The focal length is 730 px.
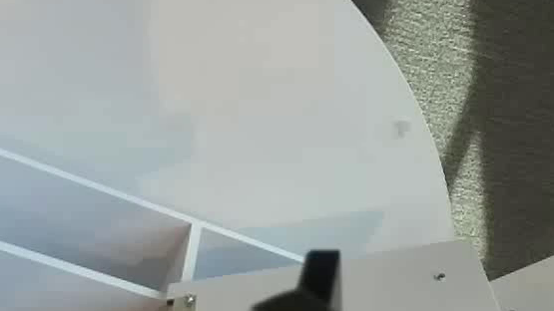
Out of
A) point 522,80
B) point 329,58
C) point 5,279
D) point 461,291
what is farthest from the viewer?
point 522,80

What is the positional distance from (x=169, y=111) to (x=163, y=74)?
1.36 inches

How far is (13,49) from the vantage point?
634 millimetres

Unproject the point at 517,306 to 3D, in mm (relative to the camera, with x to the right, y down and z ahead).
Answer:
(221, 140, 648)

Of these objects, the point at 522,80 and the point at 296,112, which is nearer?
the point at 296,112

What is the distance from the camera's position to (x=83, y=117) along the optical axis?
0.661 m

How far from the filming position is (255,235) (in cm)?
71.9

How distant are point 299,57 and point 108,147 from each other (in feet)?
0.612

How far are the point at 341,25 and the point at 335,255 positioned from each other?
489mm

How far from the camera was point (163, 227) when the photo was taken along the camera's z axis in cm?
66.8

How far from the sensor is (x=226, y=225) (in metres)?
0.712

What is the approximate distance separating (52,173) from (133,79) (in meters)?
0.102

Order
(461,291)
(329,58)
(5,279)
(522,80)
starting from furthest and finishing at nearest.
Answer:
(522,80)
(329,58)
(5,279)
(461,291)

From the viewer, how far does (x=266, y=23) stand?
618 mm

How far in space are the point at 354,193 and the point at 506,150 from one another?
776mm

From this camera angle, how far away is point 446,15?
1254mm

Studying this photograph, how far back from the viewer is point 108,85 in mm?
646

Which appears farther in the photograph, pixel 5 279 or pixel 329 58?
pixel 329 58

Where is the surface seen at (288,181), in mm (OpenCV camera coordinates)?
(12, 25, 690)

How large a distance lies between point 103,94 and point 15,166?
0.090 metres

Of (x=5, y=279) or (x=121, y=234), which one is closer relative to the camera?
(x=5, y=279)

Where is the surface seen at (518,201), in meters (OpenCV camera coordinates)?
(0.489, 0.094, 1.430)

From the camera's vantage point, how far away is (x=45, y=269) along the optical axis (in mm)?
553
